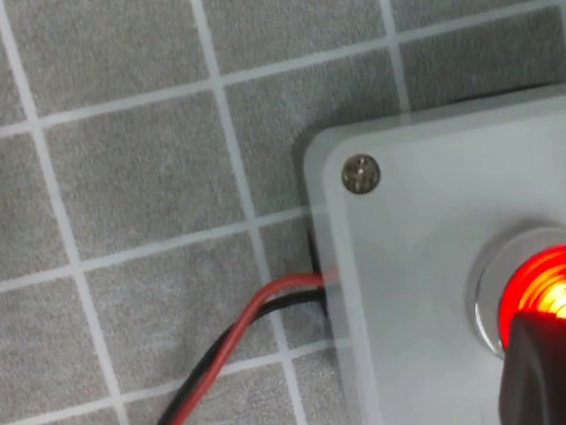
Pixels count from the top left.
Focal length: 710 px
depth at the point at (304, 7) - 18 cm
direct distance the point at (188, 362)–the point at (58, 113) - 7 cm
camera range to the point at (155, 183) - 18 cm
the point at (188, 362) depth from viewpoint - 19 cm
